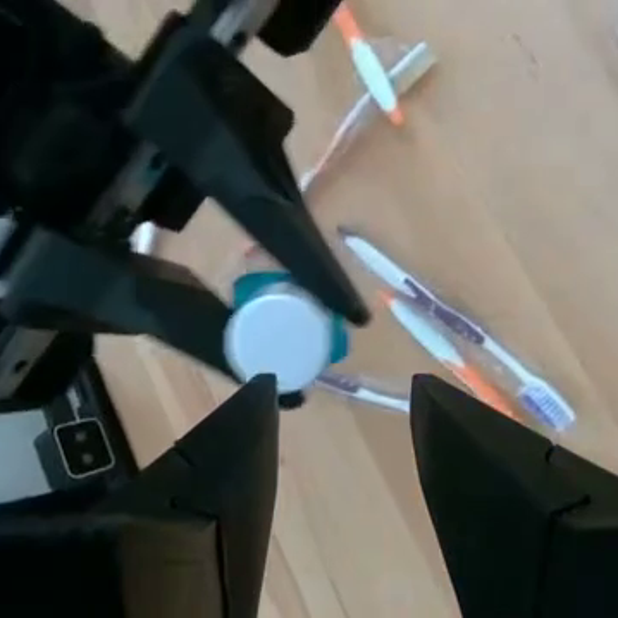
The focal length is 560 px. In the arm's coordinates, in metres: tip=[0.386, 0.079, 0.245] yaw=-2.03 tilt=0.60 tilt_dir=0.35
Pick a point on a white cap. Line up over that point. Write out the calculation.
White cap: pixel (279, 326)
Going straight down, the gripper lands at: (503, 353)
Gap right in the image ~ -0.021 m
Gap up in the image ~ 0.014 m
Image right, in the arm's axes = (cos(yaw), sin(yaw)) = (cos(-2.03), sin(-2.03)) = (-0.443, -0.896)
Image up, in the arm's axes = (-sin(yaw), cos(yaw)) = (0.896, -0.443)
Move = gap right * image right + gap up * image up = -0.021 * (-0.443, -0.896) + 0.014 * (0.896, -0.443) = (0.022, 0.013) m
Goal = tip + move = (0.386, 0.079) + (0.022, 0.013) = (0.408, 0.092) m
Distance to move = sqrt(0.022**2 + 0.013**2) = 0.026 m
Already lined up (within 0.02 m)? 0.026 >= 0.02, so no
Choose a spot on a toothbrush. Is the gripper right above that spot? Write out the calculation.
Toothbrush: pixel (539, 396)
Going straight down, the gripper lands at: (503, 353)
Gap right in the image ~ 0.020 m
Gap up in the image ~ -0.025 m
Image right, in the arm's axes = (cos(yaw), sin(yaw)) = (cos(-2.03), sin(-2.03)) = (-0.443, -0.896)
Image up, in the arm's axes = (-sin(yaw), cos(yaw)) = (0.896, -0.443)
Move = gap right * image right + gap up * image up = 0.020 * (-0.443, -0.896) + (-0.025) * (0.896, -0.443) = (-0.031, -0.007) m
Goal = tip + move = (0.386, 0.079) + (-0.031, -0.007) = (0.355, 0.072) m
Distance to move = sqrt((-0.031)**2 + (-0.007)**2) = 0.032 m
Lined up (within 0.02 m)? 0.032 >= 0.02, so no
